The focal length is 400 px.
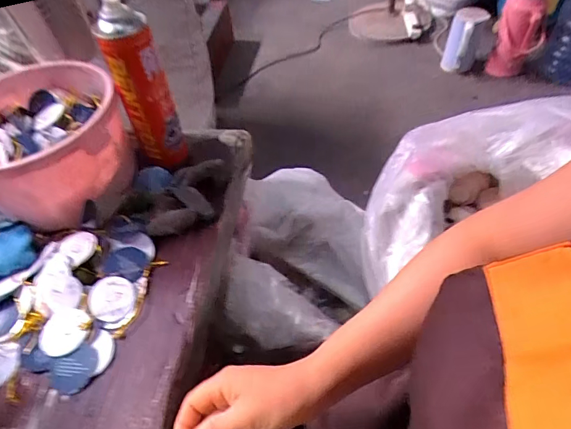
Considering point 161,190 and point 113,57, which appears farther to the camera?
point 161,190

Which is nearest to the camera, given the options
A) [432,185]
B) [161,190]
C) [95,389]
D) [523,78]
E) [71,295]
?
[95,389]

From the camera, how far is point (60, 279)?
452 millimetres

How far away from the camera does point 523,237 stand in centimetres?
32.1

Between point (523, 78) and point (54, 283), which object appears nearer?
point (54, 283)

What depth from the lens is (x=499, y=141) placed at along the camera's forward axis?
1.957ft

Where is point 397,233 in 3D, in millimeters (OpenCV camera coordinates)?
(177, 31, 646)

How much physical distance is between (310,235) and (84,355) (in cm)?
43.2

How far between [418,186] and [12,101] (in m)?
0.618

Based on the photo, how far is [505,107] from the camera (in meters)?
0.633

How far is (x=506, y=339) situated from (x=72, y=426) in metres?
0.386

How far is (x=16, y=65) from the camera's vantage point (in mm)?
1140

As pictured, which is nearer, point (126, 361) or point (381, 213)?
point (126, 361)

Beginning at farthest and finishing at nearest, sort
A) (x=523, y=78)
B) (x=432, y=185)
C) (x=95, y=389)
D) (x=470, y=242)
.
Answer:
(x=523, y=78), (x=432, y=185), (x=95, y=389), (x=470, y=242)

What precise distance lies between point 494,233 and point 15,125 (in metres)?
0.589

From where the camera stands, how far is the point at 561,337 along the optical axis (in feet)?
0.699

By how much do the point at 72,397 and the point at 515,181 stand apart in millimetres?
627

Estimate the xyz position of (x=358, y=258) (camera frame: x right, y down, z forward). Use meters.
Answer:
(0.131, 0.079, 0.723)

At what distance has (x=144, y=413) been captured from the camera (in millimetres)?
380

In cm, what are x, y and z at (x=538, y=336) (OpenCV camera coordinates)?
(13.8, 6.7, 22.2)

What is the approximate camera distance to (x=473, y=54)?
1511 mm

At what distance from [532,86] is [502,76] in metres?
0.116

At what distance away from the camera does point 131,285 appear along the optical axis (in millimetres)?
463
